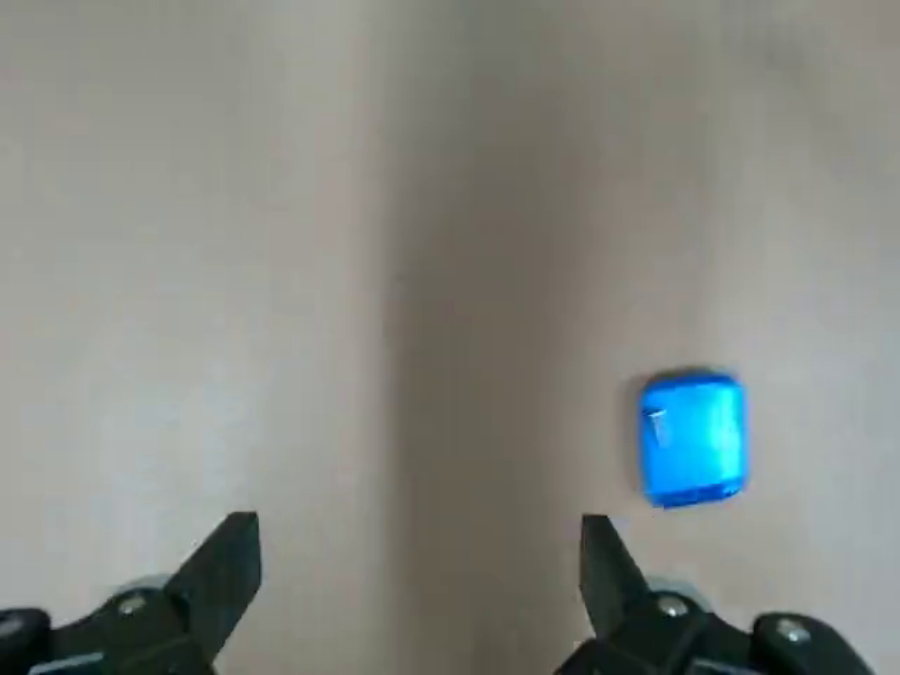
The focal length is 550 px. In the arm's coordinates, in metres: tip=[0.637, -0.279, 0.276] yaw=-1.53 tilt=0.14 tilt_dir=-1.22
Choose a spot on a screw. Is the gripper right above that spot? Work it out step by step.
Screw: at (792, 629)
Spot straight below the gripper: (399, 380)
Offset right in the picture ≈ 0.055 m
Offset up in the picture ≈ 0.010 m, ignoring height (the point only appears below the landing spot because of the viewpoint)
Picture right, in the arm's axes = (cos(yaw), sin(yaw)) = (cos(-1.53), sin(-1.53)) = (0.041, -0.999)
Picture up, in the arm's axes = (-sin(yaw), cos(yaw)) = (0.999, 0.041)
Move = offset right × picture right + offset up × picture up = 0.055 × (0.041, -0.999) + 0.010 × (0.999, 0.041) = (0.012, -0.055) m
Goal = tip + move = (0.637, -0.279) + (0.012, -0.055) = (0.649, -0.334) m
Distance to move = √(0.012² + (-0.055)²) = 0.056 m
Lined up (within 0.02 m)? 0.056 ≥ 0.02, so no
